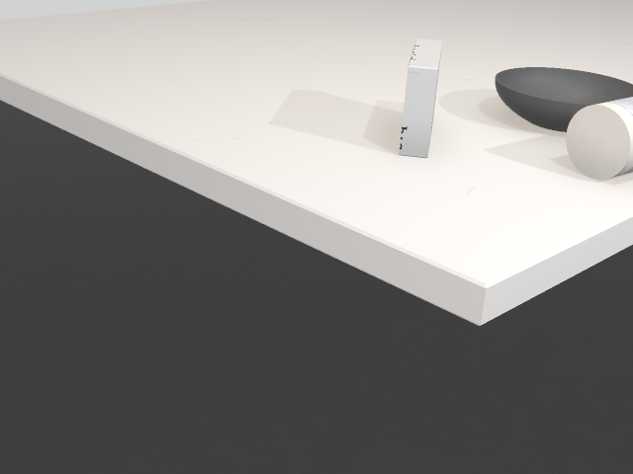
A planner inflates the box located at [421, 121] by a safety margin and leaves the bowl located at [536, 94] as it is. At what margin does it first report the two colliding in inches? ~2.5 in.
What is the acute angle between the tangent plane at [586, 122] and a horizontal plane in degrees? ~90°.
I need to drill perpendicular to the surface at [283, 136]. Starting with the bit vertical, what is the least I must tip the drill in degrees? ~0°.
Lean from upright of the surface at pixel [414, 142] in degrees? ~0°.
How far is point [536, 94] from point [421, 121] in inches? ~9.4 in.
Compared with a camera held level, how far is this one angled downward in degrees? ~24°.
